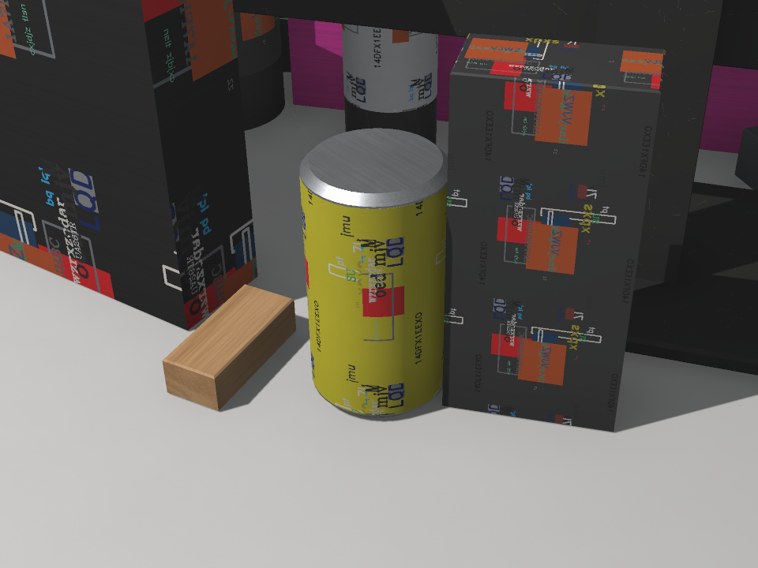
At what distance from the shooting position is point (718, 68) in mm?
710

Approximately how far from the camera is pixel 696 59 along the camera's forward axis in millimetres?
530

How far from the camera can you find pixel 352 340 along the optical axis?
50.4 centimetres

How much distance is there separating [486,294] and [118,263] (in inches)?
8.26

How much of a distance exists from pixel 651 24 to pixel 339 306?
0.20 m

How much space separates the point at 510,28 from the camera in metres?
0.58

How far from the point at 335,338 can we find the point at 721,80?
0.35 meters

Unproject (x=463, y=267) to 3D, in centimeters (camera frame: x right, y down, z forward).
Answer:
(3.7, -0.7, 49.0)

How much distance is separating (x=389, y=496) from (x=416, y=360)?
0.06 metres

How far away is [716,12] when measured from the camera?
20.28 inches

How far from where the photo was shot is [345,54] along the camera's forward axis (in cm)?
70.3

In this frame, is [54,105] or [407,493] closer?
[407,493]

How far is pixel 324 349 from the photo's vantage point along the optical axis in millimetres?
519

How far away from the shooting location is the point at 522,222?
1.543ft

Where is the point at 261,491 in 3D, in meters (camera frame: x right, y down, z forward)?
(-0.051, 0.091, 0.495)

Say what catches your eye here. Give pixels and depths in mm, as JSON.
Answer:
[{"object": "box", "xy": [545, 223], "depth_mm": 468}, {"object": "block", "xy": [230, 347], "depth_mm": 544}]

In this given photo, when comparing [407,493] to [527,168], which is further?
[407,493]

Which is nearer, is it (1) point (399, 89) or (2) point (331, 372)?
(2) point (331, 372)
